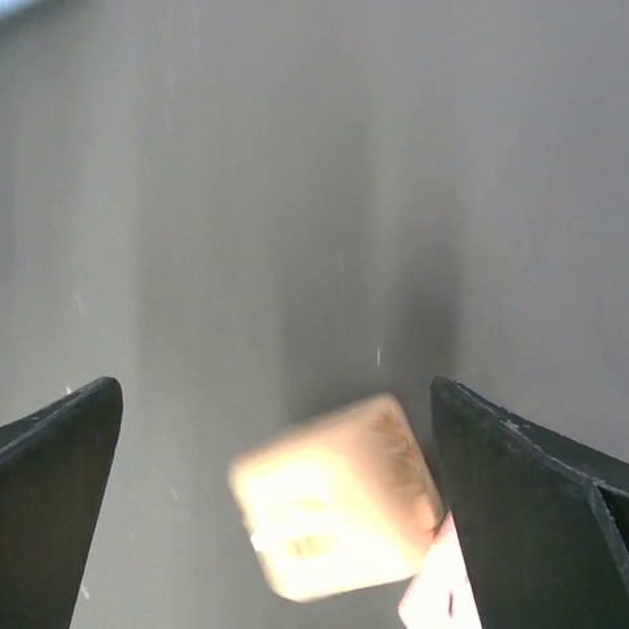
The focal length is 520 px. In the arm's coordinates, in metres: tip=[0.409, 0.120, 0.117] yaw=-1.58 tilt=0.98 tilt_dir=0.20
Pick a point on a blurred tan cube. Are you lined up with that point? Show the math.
Blurred tan cube: pixel (336, 499)
Spot straight below the gripper: (336, 377)
Error right in the picture ≈ 0.011 m
Error up in the picture ≈ -0.041 m
Picture right, in the arm's axes = (cos(yaw), sin(yaw)) = (cos(-1.58), sin(-1.58)) = (-0.009, -1.000)
Picture up, in the arm's axes = (-sin(yaw), cos(yaw)) = (1.000, -0.009)
Move = error right × picture right + error up × picture up = 0.011 × (-0.009, -1.000) + (-0.041) × (1.000, -0.009) = (-0.041, -0.011) m
Target = tip + move = (0.409, 0.120) + (-0.041, -0.011) = (0.368, 0.109) m
Length of the move = √((-0.041)² + (-0.011)²) = 0.042 m
Lined up (within 0.02 m)? 0.042 ≥ 0.02, so no
